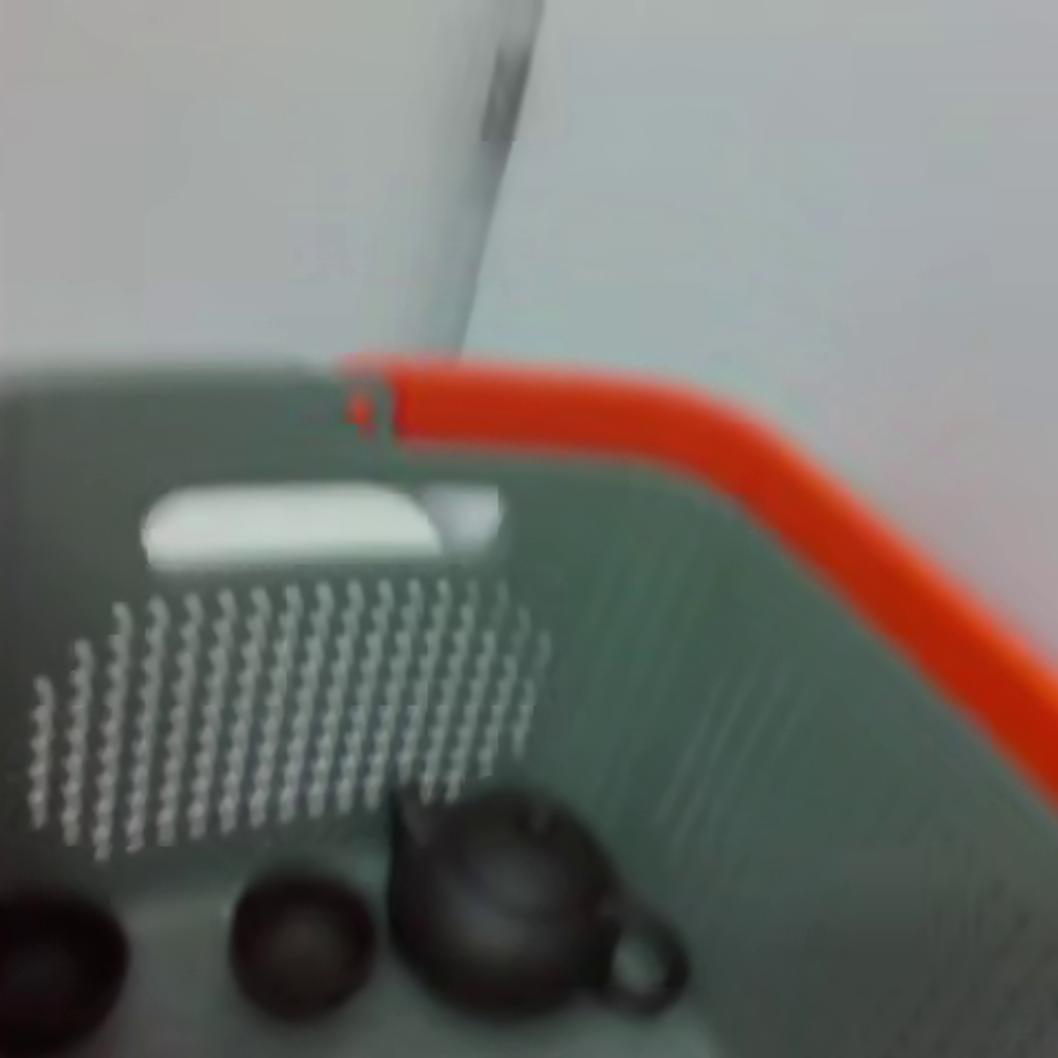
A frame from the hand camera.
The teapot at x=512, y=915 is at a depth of 42.2 centimeters.
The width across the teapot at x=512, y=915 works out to 8.2 centimeters.
